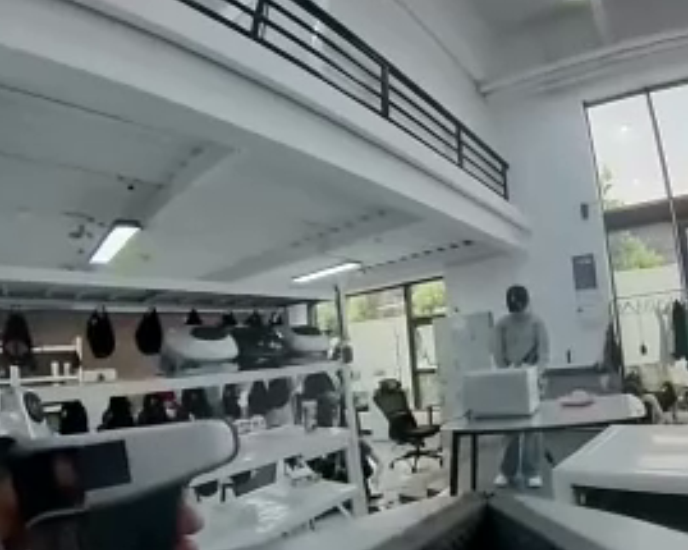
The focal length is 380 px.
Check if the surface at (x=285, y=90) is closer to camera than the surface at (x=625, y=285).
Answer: Yes
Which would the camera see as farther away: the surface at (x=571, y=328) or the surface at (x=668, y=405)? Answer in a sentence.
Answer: Given the surface at (x=571, y=328) and the surface at (x=668, y=405), the farther one from the lens is the surface at (x=571, y=328).
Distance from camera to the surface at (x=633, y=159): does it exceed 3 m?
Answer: Yes
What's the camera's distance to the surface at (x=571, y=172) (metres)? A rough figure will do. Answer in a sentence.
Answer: Measured from the camera, the surface at (x=571, y=172) is 4.7 m away.
